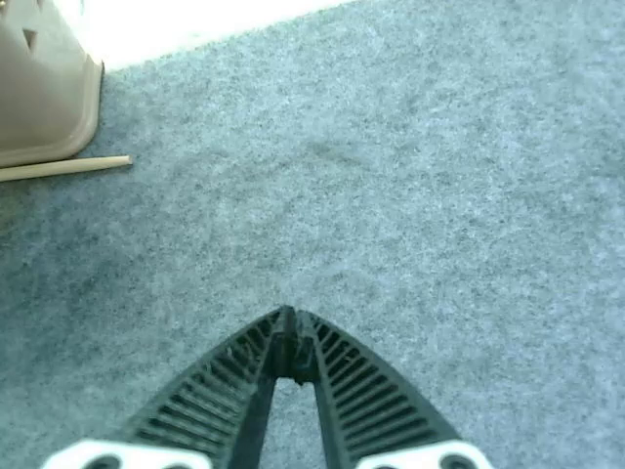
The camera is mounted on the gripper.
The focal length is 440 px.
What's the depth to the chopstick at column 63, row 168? The chopstick at column 63, row 168 sits about 19.8 cm away.
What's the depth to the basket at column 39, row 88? The basket at column 39, row 88 sits about 17.9 cm away.
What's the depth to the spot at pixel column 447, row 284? The spot at pixel column 447, row 284 sits about 17.1 cm away.
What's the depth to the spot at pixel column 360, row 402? The spot at pixel column 360, row 402 sits about 9.0 cm away.
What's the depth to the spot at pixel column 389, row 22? The spot at pixel column 389, row 22 sits about 23.1 cm away.
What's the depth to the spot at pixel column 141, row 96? The spot at pixel column 141, row 96 sits about 21.8 cm away.
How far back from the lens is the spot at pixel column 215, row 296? Somewhere near 17.3 cm.
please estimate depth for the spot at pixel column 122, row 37 About 23.6 cm.
